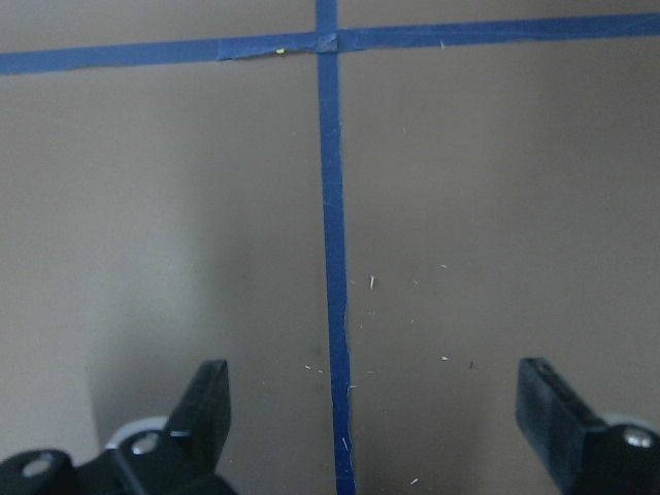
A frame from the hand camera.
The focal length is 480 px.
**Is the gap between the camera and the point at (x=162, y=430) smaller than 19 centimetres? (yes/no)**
Yes

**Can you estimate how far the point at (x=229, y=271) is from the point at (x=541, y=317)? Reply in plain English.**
I get 15.5 centimetres.

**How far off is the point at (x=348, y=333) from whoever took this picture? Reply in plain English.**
That's 23.9 centimetres.

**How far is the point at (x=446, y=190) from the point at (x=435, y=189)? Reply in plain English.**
Somewhere around 0.5 centimetres.

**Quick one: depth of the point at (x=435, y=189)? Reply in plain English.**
Maybe 22.8 centimetres.

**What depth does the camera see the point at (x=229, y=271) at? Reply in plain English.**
Roughly 23.6 centimetres from the viewpoint.

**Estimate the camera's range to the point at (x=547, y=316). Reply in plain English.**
Roughly 23.6 centimetres from the viewpoint.

